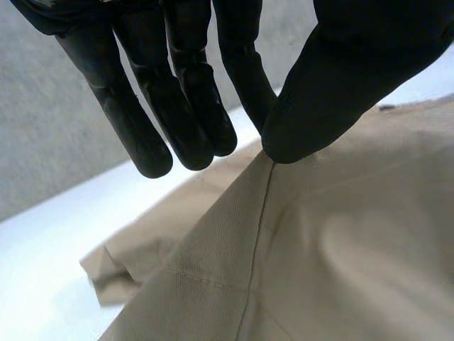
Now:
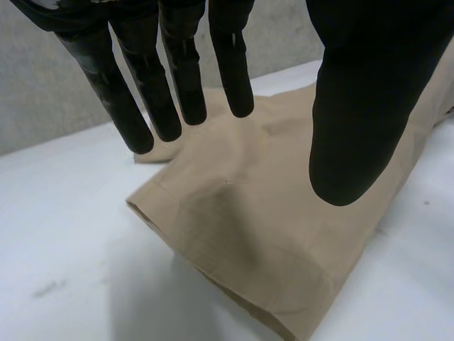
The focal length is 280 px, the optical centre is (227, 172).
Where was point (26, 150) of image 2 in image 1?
[15, 218]
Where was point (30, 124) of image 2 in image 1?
[16, 189]
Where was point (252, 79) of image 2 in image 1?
hidden
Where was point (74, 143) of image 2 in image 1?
[69, 204]
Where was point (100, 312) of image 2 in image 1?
out of view
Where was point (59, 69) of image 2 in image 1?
[41, 124]
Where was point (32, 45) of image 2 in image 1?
[8, 102]
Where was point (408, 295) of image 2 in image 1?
out of view
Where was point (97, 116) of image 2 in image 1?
[90, 168]
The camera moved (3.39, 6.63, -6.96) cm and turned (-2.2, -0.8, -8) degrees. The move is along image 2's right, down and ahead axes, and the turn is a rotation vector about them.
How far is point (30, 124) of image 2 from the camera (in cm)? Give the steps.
Same point in image 1: (16, 189)
Lens distortion: small
Corrected for the turn = (16, 189) rotated by (2.2, 0.8, 8) degrees = (22, 149)
Disparity in y = 149 - 124 = 25 px
Pixels from centre = 149 - 172 = -23 px
Depth = (focal length * move down - pixels from centre * move ahead) / disparity = (280 * 6.63 - (-23) * (-6.96)) / 25 = (1856.4 - 160.08) / 25 = 1696.32 / 25 = 67.9 cm
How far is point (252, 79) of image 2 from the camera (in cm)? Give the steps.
Same point in image 1: hidden, so can't triangulate
Depth by eye: about 85.8 cm
